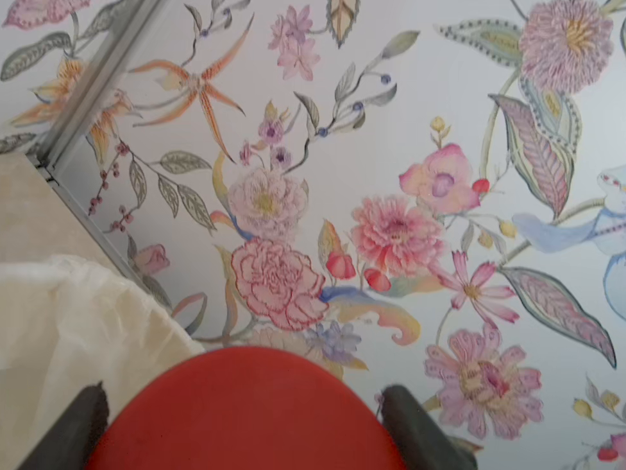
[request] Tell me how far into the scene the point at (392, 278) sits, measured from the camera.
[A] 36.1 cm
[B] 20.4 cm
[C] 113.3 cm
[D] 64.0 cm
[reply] D
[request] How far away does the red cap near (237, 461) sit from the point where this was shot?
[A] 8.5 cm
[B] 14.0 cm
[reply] A
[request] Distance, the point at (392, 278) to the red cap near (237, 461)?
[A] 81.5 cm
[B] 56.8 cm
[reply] B
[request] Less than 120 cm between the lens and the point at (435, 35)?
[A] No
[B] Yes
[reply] B
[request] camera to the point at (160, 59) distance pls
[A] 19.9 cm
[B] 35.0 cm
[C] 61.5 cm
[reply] C
